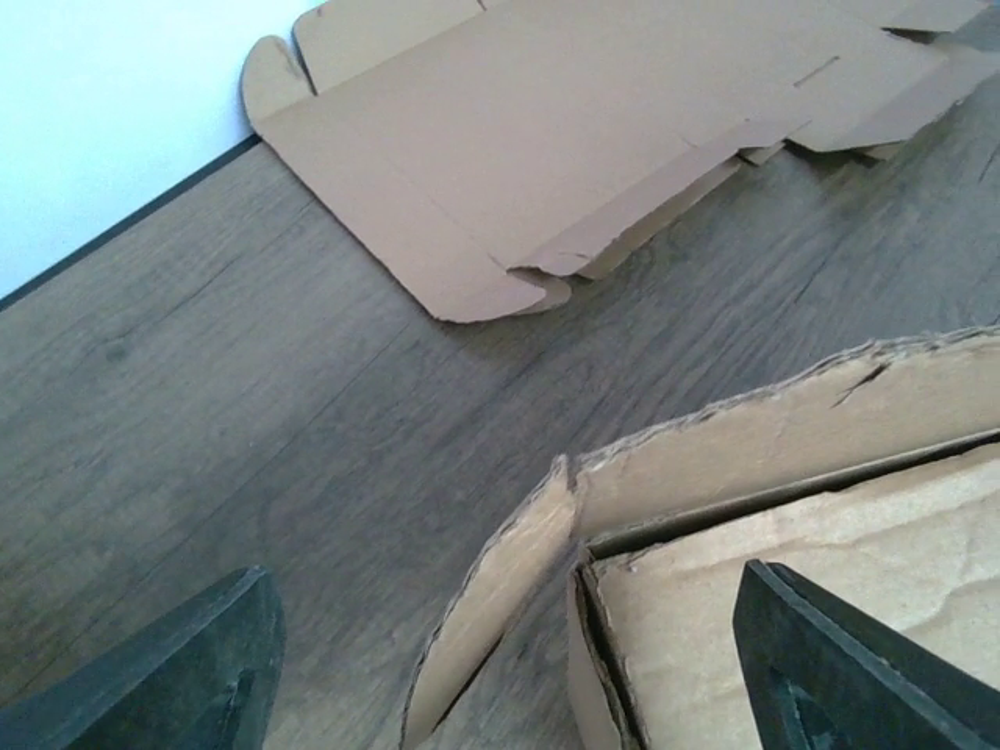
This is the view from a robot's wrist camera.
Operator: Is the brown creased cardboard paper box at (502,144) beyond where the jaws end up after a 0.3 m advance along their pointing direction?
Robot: Yes.
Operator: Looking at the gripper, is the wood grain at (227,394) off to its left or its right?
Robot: left
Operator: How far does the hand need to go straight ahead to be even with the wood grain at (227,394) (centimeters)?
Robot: 26.0
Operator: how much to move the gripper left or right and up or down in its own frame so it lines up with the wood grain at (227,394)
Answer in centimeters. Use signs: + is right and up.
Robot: (-17.0, -9.2)
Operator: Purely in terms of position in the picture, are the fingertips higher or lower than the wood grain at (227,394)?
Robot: Lower.
